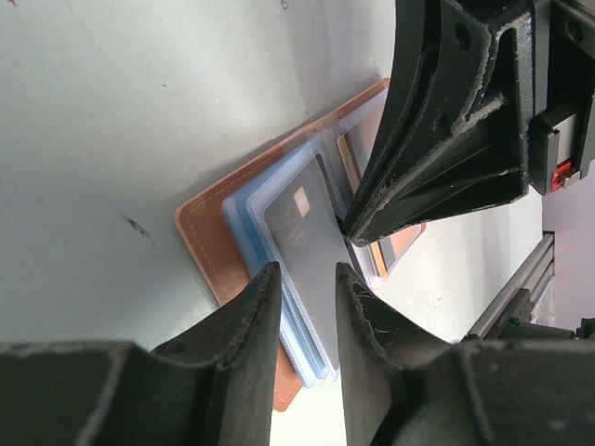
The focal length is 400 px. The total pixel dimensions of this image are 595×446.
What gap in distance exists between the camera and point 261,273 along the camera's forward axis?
0.13m

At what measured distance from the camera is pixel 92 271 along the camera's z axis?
0.12 metres

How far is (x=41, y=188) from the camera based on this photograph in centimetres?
10.8

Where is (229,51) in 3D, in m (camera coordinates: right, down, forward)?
(-0.026, -0.065, 0.152)

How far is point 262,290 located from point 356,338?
0.126ft

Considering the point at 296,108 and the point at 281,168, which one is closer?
the point at 281,168

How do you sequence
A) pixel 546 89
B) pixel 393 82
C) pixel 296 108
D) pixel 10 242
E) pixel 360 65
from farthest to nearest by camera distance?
pixel 360 65 → pixel 296 108 → pixel 393 82 → pixel 546 89 → pixel 10 242

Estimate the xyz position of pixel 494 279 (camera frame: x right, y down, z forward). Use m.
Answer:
(0.208, 0.059, 0.413)

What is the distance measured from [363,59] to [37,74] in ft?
0.53

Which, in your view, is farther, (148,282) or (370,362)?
(148,282)

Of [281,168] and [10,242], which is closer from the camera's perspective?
[10,242]

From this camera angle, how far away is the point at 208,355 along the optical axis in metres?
0.07

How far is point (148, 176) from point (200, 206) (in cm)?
2.1

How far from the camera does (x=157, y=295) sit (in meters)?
0.13

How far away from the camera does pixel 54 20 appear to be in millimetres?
109

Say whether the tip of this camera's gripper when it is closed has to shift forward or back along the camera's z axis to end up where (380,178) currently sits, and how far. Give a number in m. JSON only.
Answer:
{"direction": "forward", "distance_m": 0.020}

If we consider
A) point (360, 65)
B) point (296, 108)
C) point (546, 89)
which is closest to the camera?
point (546, 89)

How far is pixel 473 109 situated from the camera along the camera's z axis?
12.3 cm

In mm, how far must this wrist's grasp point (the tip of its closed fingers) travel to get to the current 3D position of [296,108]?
77

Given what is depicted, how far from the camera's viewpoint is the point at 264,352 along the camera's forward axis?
3.60 inches

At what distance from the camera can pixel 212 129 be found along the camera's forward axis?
0.15 meters

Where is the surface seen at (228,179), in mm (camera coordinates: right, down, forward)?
(-26, -16, 153)

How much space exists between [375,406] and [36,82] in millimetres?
114

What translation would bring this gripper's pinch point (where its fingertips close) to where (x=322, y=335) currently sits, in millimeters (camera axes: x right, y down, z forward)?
(7, 32, 28)

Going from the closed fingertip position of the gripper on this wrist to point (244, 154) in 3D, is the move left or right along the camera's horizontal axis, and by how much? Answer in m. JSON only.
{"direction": "left", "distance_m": 0.025}

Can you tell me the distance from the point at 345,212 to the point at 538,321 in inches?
19.92
